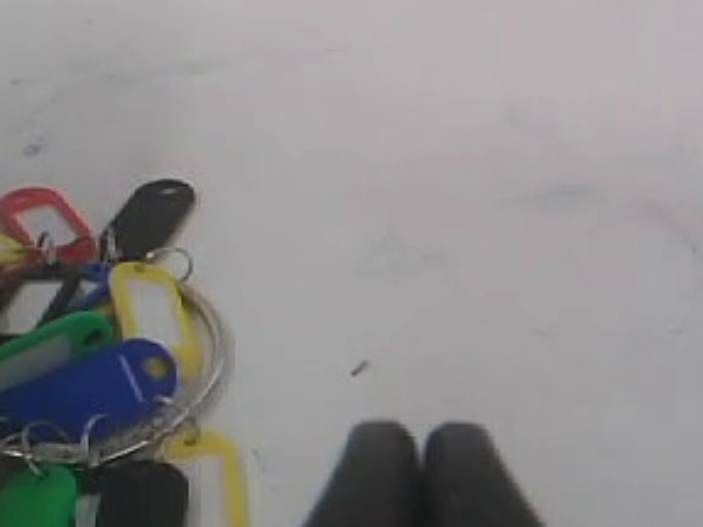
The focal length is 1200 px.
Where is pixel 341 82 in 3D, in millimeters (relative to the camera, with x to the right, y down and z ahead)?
(-4, -76, 502)

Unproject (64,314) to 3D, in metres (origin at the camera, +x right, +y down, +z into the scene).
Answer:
(-0.087, 0.015, 0.371)

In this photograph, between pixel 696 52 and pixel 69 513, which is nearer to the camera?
pixel 69 513

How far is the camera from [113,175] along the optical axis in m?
0.45

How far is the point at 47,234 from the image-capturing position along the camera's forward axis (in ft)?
1.36

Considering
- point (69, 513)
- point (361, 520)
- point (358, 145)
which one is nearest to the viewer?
point (361, 520)

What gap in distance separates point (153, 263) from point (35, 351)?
0.219ft

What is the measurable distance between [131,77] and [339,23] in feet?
0.32

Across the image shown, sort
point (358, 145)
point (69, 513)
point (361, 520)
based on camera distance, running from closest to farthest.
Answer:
point (361, 520) → point (69, 513) → point (358, 145)

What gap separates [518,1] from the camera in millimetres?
553

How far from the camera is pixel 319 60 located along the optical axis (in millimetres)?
518

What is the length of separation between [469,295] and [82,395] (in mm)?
124

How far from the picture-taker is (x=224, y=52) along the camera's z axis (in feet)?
1.73

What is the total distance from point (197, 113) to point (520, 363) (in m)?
0.19

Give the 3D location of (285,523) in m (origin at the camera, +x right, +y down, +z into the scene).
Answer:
(-0.017, 0.067, 0.320)

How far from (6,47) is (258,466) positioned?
0.28 m

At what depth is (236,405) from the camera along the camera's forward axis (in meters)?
0.35

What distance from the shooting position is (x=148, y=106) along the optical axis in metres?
0.49

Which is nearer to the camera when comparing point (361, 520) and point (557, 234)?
point (361, 520)

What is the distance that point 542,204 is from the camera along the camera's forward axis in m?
0.43

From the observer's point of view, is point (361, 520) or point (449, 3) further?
point (449, 3)

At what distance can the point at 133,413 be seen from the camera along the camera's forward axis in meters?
0.34

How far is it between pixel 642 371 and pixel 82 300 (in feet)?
0.56
